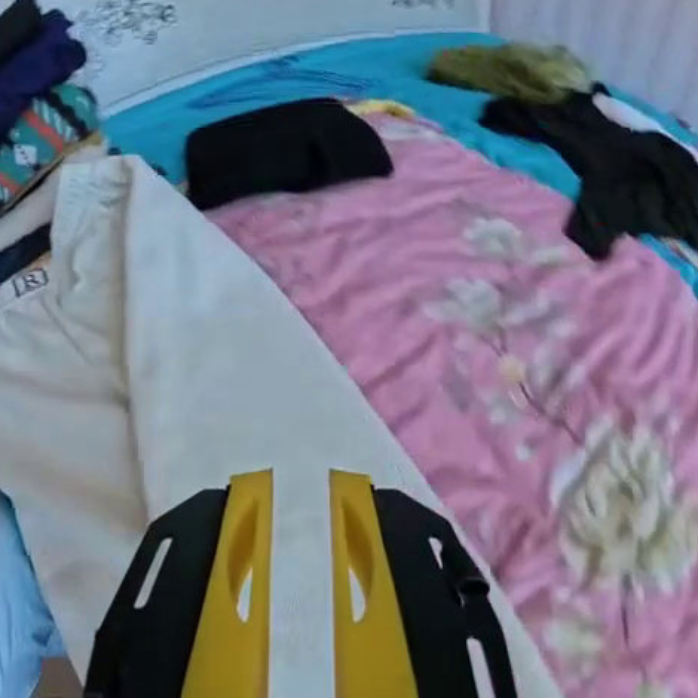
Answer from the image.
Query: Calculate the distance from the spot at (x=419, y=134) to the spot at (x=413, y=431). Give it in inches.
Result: 25.1 in
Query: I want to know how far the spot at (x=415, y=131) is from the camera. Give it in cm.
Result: 79.0 cm
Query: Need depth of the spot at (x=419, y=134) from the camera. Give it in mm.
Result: 782 mm
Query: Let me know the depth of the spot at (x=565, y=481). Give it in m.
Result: 0.360 m
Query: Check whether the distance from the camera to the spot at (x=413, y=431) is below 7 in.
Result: no
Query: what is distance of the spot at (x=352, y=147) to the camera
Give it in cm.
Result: 66.2 cm
